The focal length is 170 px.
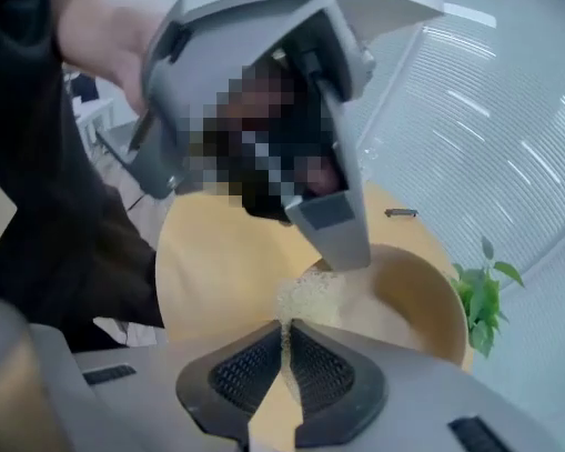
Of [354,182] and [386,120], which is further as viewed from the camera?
[386,120]

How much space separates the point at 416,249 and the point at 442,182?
1.405 feet

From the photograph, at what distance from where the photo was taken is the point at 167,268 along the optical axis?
232mm

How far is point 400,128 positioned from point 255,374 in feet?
3.661

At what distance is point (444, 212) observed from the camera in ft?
1.985

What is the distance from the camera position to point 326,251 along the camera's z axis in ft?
0.336

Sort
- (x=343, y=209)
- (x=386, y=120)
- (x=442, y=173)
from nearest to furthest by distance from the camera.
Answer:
(x=343, y=209), (x=442, y=173), (x=386, y=120)

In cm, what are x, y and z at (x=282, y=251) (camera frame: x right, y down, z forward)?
(0.0, 5.1, 32.9)

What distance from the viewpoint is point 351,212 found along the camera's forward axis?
0.267 ft

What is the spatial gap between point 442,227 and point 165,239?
1040 millimetres

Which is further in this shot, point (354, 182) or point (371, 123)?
point (371, 123)

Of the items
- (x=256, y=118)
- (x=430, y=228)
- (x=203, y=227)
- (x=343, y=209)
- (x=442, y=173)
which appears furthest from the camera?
(x=430, y=228)

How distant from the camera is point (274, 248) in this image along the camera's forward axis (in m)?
0.329

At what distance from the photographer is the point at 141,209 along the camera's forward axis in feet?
4.053

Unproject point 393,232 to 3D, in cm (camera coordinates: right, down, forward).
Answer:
(38.0, 1.8, 50.8)

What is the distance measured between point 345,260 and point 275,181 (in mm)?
70

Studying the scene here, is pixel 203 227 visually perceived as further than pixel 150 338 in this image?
No

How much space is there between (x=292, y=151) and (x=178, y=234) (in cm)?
28.5

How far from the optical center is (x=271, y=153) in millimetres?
70

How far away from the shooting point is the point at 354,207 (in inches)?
3.10

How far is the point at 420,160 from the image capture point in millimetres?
677

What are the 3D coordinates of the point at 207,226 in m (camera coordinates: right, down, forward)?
(-0.145, -0.001, 0.308)

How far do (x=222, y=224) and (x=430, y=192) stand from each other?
92.2 centimetres
